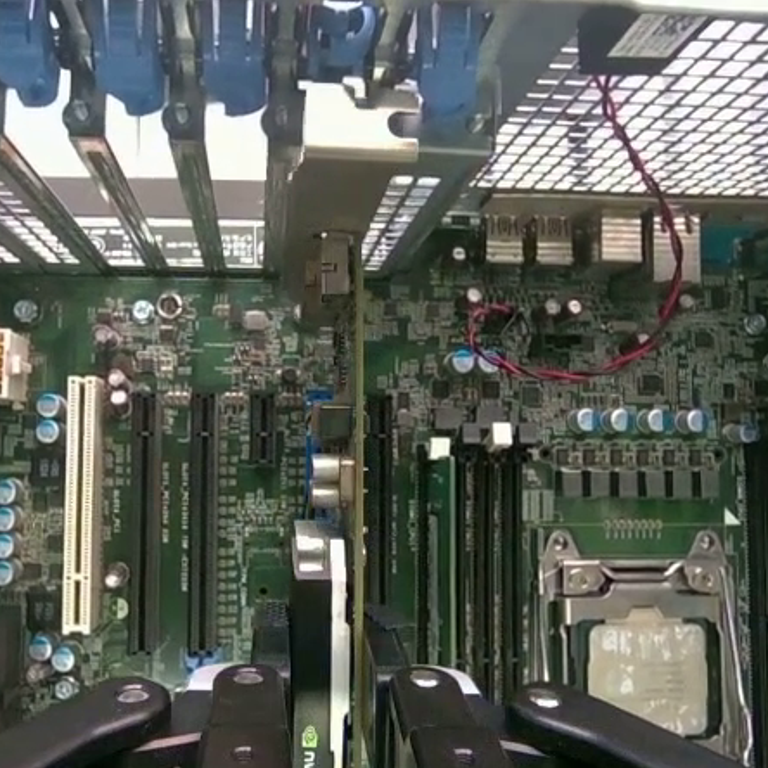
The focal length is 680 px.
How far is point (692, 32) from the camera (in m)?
0.11
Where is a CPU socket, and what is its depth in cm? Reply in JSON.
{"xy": [647, 651], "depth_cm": 24.0}
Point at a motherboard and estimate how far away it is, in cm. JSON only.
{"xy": [243, 488], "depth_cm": 24.3}
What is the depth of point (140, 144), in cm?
14.6
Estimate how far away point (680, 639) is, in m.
0.24
